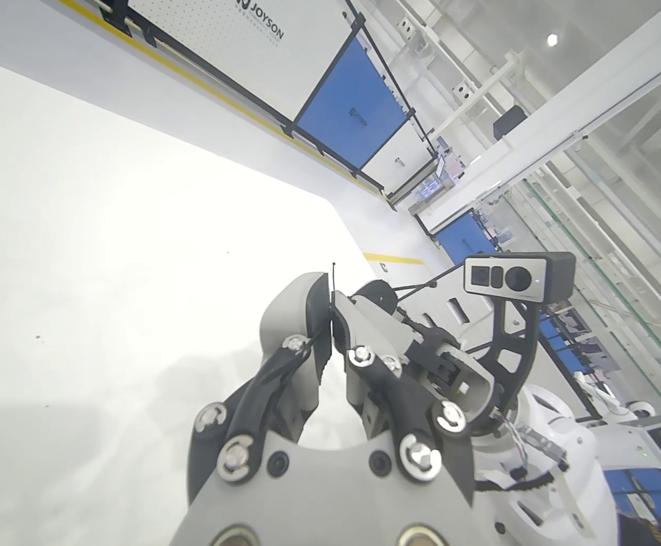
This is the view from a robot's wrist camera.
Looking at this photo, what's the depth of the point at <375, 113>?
2.426 metres

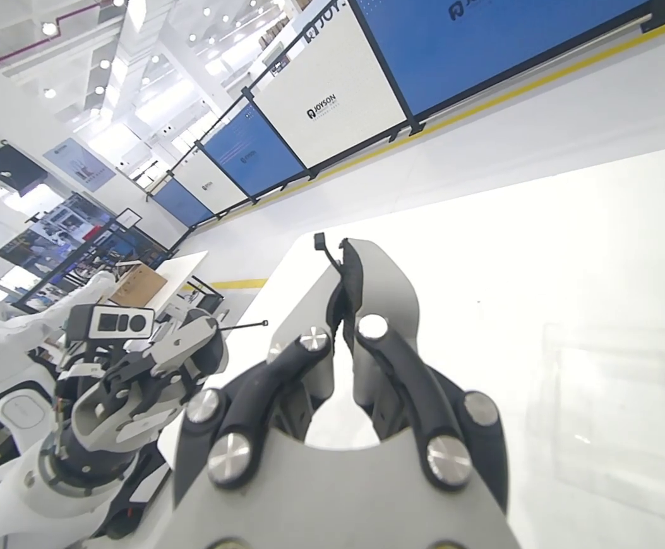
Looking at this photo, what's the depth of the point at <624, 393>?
0.218 metres

